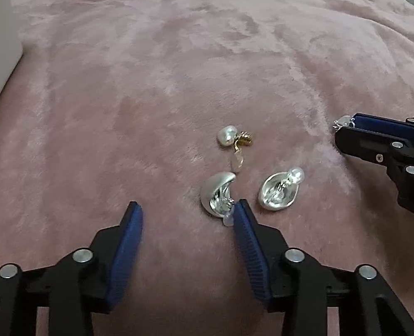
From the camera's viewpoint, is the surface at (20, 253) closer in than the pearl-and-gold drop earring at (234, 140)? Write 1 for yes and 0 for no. 1
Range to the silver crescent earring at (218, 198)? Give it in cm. 12.9 cm.
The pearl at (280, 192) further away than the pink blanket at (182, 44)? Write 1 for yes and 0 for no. 0
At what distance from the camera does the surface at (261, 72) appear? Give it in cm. 18.0 cm.
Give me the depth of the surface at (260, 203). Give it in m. 0.131 m.
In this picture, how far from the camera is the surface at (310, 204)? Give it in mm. 136 mm.
